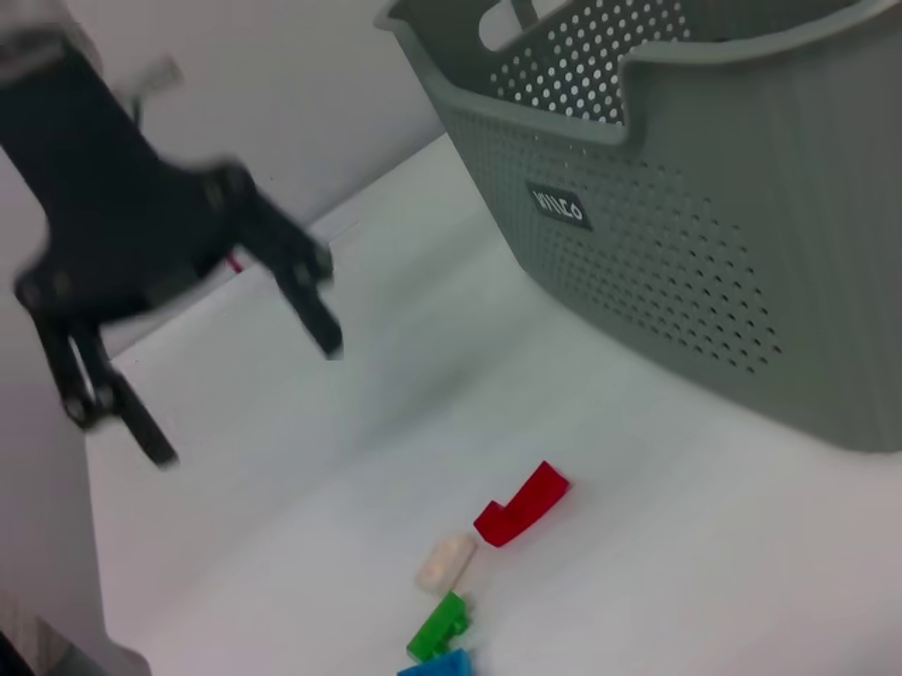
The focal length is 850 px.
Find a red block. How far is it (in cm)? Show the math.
Pixel: (499, 524)
Edges: (482, 535), (561, 475)
Span in the image = √((561 - 482)² + (535 - 475)²) = 99 px
Actual span ≈ 4.9 cm
Depth = focal length · actual span / span in the image = 850 · 4.9 / 99 = 42.1 cm
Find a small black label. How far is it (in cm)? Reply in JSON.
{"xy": [558, 204], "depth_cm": 43.3}
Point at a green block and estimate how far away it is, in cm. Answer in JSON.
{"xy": [446, 623], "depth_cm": 38.2}
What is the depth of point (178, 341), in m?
0.799
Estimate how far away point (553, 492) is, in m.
0.420
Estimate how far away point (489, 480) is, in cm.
45.9
